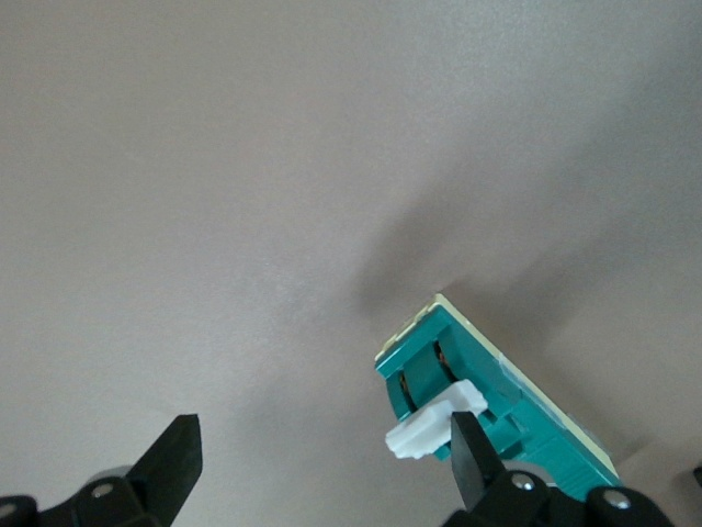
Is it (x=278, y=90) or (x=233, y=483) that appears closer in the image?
(x=278, y=90)

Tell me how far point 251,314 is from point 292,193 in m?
0.072

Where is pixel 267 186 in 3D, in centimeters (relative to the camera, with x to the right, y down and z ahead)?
(-4.5, -4.1, 22.1)

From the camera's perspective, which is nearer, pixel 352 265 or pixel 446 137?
pixel 446 137

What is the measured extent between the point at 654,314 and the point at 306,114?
18.9 cm

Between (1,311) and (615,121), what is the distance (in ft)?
1.220

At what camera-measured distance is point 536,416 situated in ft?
0.607

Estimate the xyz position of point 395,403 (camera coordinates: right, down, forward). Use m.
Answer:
(0.019, 0.061, 0.188)

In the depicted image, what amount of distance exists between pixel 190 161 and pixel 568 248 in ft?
0.642

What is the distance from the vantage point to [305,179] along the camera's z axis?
21.6cm

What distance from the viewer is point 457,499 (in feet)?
0.774

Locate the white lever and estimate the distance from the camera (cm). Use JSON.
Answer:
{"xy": [430, 426], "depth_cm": 16.7}

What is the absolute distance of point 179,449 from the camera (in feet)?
0.431

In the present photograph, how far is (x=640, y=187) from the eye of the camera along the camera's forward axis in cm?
18.4

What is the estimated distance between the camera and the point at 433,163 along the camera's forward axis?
20.0cm

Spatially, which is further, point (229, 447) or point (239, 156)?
point (229, 447)

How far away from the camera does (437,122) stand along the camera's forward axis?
0.196m

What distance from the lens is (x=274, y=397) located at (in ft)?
0.813
